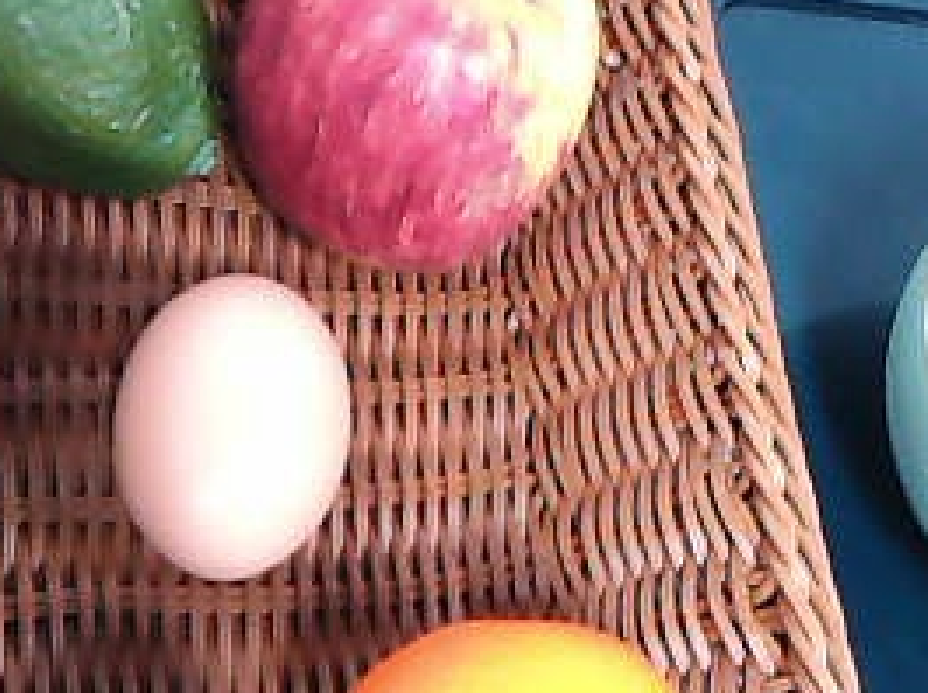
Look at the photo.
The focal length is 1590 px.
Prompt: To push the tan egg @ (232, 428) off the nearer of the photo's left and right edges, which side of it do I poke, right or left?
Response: right

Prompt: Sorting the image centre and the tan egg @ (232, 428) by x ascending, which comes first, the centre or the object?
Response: the object

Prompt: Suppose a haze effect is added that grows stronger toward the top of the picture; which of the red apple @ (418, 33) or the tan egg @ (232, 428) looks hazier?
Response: the red apple

